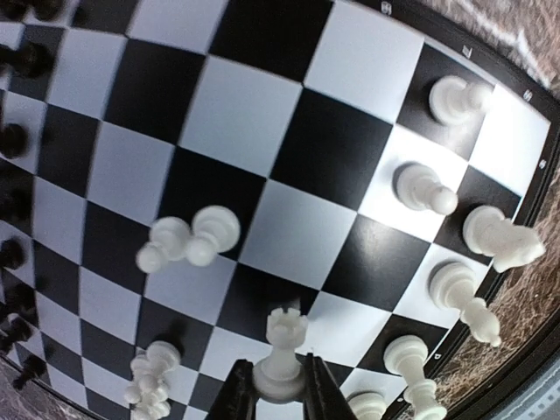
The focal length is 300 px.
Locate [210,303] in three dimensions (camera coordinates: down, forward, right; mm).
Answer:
(35, 111, -24)

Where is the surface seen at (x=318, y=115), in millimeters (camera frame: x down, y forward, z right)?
(-29, 89, 14)

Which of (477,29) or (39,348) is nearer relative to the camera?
(477,29)

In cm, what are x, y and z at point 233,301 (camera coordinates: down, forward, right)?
(3.4, 11.0, -1.5)

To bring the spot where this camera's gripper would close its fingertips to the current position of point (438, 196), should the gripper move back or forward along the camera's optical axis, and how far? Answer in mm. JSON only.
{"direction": "back", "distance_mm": 21}

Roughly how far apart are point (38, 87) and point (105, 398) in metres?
0.173

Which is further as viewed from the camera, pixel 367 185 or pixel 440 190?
pixel 367 185

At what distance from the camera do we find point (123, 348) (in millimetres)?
123

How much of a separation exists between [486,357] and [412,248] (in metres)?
0.111

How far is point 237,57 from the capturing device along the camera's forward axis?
0.281ft

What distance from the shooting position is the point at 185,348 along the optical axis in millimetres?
119

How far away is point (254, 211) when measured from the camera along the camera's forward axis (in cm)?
9.9

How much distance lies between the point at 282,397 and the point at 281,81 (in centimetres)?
9.5

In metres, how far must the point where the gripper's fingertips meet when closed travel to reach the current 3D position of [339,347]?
0.033

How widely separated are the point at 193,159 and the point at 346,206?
5.2 centimetres

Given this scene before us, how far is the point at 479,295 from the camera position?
10.3 cm

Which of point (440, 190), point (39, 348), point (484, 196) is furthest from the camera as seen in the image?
point (39, 348)

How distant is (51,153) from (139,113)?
0.046 meters

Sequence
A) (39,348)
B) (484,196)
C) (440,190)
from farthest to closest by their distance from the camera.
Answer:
(39,348) → (484,196) → (440,190)

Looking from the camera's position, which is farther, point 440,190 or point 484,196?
point 484,196

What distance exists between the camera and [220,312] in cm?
11.2

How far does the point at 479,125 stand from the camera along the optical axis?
0.279ft

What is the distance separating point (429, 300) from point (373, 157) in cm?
6.2

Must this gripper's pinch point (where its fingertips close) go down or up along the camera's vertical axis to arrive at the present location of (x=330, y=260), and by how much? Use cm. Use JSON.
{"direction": "up", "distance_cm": 3.7}

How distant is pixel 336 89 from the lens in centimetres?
8.7

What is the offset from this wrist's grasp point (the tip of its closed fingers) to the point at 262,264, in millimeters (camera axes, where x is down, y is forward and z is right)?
(-35, 12, -6)

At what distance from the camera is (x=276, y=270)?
0.344 feet
